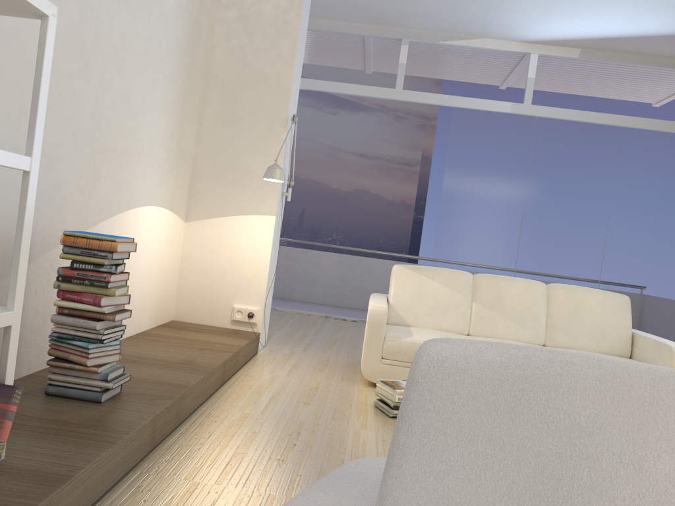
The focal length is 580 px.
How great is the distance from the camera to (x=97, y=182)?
3.11 m

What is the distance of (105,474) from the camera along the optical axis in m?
1.97

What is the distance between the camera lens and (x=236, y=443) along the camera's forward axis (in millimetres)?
2630

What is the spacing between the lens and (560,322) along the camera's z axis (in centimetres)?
446

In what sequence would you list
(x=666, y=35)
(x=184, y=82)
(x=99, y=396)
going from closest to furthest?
1. (x=99, y=396)
2. (x=184, y=82)
3. (x=666, y=35)

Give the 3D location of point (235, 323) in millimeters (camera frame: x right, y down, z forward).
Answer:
(-803, 559, 4608)

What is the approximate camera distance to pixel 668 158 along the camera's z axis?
6.90 m

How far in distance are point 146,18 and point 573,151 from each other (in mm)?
5285

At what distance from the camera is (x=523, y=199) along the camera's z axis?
23.0 feet

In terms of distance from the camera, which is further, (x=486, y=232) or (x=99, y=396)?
(x=486, y=232)

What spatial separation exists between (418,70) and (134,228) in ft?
18.9

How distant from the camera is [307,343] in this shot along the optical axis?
5293 mm

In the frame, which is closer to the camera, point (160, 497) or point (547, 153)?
point (160, 497)

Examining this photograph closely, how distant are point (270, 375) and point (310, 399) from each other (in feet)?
1.74

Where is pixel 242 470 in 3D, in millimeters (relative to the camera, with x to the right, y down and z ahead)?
(-380, 875, 2347)

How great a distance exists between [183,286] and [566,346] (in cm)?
299

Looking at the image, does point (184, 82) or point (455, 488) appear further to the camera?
point (184, 82)

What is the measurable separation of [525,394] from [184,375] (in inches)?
99.4

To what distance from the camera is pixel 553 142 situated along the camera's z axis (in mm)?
6975

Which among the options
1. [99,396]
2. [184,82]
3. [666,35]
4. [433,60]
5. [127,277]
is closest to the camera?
[99,396]

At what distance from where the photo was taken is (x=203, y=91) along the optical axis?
4595mm

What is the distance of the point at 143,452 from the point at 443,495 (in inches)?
72.9

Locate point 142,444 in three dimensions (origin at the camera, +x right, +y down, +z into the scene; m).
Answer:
(-0.76, 0.75, 2.29)
